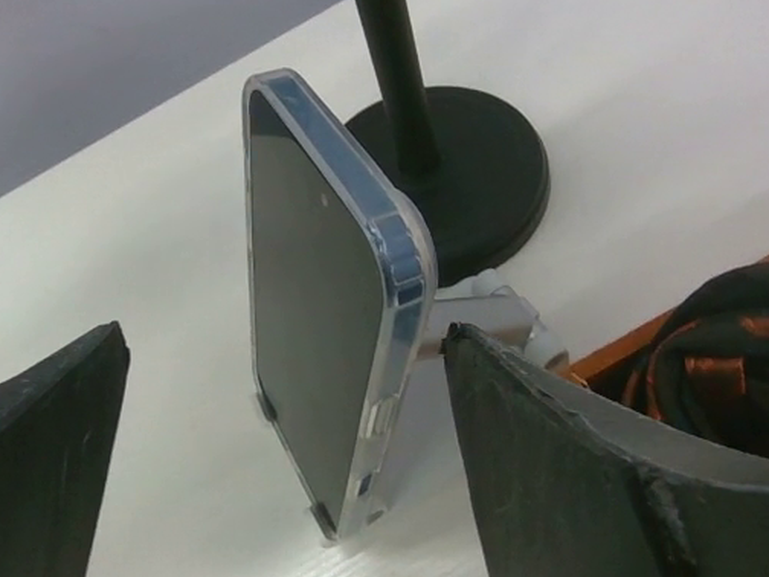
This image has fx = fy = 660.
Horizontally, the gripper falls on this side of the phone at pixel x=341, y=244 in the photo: left
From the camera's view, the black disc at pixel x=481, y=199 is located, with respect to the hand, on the right.
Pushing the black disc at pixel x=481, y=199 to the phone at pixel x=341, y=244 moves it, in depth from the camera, closer
